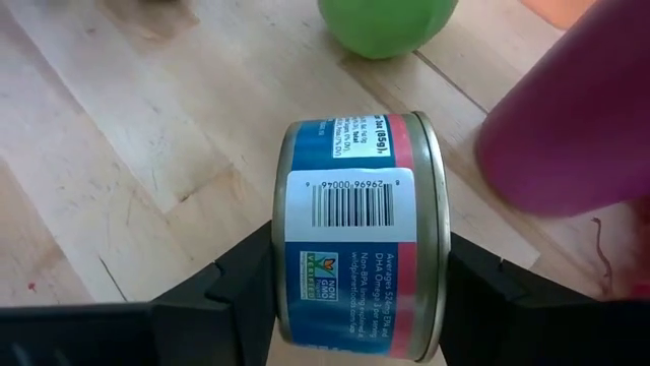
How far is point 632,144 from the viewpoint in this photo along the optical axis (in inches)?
4.25

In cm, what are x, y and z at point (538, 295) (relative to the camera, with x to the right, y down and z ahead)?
(4.0, 2.1, 6.0)

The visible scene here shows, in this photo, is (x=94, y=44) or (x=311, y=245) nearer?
(x=311, y=245)

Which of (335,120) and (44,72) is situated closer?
(335,120)

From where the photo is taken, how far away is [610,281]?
0.539ft

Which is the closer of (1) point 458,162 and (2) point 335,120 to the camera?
(2) point 335,120

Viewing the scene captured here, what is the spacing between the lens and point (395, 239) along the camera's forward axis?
81 mm

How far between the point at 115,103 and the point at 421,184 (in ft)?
0.60

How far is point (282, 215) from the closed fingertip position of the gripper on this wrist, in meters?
0.03

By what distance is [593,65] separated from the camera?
107mm

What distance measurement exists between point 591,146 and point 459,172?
0.222 ft

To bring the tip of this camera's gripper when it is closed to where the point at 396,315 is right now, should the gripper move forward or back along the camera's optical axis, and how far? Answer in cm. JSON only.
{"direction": "back", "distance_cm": 2.5}

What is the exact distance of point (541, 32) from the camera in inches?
8.65

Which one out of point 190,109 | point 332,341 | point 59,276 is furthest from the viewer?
point 190,109

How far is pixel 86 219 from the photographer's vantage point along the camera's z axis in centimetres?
16.5

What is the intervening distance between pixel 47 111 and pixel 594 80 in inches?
10.16

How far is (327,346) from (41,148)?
187 mm

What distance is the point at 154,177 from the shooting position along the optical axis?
17.4 centimetres

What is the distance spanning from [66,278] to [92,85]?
109mm

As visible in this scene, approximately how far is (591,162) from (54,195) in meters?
0.24

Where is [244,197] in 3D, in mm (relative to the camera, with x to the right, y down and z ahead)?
(-41, 9, 173)

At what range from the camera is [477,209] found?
17.5 cm

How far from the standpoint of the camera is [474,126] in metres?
0.19

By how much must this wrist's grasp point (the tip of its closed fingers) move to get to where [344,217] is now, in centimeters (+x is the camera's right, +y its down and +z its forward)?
(-0.5, -0.9, -2.6)

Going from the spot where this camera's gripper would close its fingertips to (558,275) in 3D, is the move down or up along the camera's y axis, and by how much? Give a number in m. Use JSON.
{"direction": "down", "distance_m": 0.029}

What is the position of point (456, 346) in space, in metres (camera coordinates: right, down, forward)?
(0.032, 0.039, 0.078)

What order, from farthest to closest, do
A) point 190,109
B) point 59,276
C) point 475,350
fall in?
1. point 190,109
2. point 59,276
3. point 475,350
